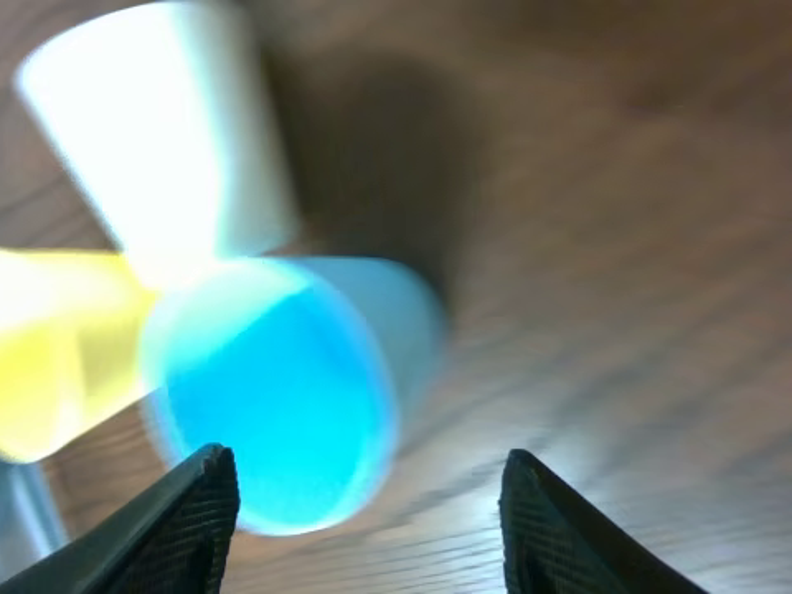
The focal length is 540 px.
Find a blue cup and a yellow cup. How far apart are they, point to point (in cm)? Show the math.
Blue cup: pixel (278, 405), depth: about 18.6 cm
Yellow cup: pixel (27, 357), depth: about 20.2 cm
Gap in the image plane: about 9.9 cm
Depth gap = 20.2 - 18.6 = 1.6 cm
Straight-line distance = sqrt(gap in the image plane^2 + depth gap^2) = sqrt(9.9^2 + 1.6^2) = 10.0 cm
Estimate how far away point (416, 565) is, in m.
0.23
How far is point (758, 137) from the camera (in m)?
0.15
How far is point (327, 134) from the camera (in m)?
0.21
